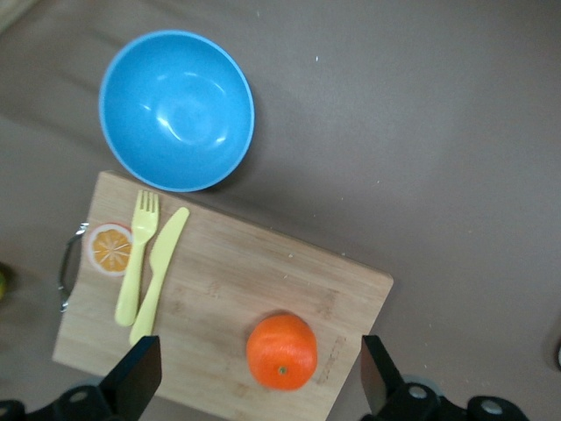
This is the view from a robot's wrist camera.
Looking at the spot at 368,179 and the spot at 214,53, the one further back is the spot at 368,179.
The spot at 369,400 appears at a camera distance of 135 mm.
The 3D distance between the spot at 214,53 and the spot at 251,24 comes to 66 mm.
